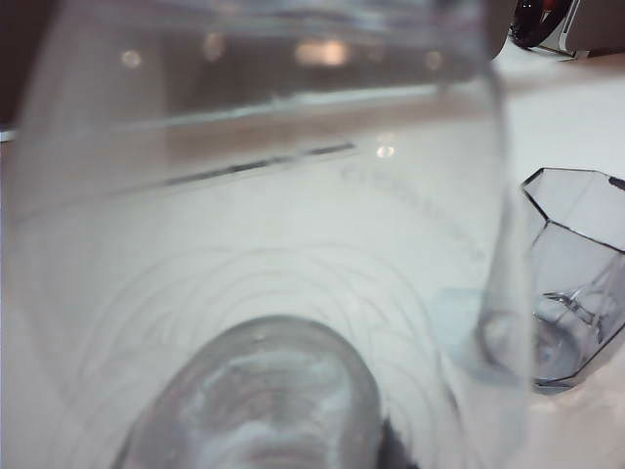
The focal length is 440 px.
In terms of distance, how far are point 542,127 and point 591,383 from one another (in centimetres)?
42.7

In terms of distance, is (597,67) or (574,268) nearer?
(574,268)

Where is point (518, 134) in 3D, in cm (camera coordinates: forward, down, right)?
(56.3, -12.8, 24.9)

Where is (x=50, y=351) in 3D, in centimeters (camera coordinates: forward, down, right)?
(27.7, 7.2, -16.8)

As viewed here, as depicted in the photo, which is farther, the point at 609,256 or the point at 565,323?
the point at 565,323

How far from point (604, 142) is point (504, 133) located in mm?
125

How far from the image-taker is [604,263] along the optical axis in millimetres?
191

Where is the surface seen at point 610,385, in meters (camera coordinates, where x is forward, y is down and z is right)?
(0.255, 0.086, 0.166)

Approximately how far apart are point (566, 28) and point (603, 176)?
0.796 m

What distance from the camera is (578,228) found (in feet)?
0.842

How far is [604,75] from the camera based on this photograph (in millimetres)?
832

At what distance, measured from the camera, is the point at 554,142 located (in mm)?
551

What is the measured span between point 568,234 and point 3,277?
356 mm

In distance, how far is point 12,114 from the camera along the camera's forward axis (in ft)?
1.382

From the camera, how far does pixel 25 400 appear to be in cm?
24.9

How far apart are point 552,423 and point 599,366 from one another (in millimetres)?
57

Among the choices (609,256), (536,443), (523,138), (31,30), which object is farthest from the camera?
(523,138)

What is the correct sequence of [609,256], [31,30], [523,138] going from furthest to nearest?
1. [523,138]
2. [31,30]
3. [609,256]

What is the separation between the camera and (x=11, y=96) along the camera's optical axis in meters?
0.411

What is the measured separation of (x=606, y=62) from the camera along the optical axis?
3.062 feet

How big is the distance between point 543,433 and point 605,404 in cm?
4.7

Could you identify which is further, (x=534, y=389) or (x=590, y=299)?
(x=534, y=389)

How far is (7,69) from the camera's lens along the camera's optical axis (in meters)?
0.397
